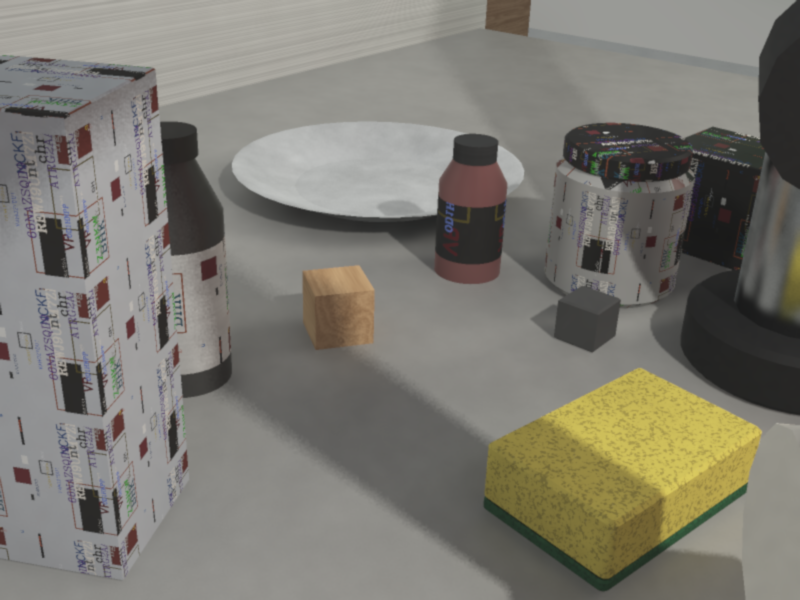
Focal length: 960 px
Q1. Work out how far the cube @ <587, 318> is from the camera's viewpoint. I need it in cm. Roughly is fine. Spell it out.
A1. Fifty-eight centimetres

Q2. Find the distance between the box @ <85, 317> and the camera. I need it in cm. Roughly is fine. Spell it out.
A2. Thirty-four centimetres

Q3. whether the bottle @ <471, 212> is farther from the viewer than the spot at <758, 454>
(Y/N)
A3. Y

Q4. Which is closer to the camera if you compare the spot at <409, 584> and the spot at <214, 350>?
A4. The spot at <409, 584>

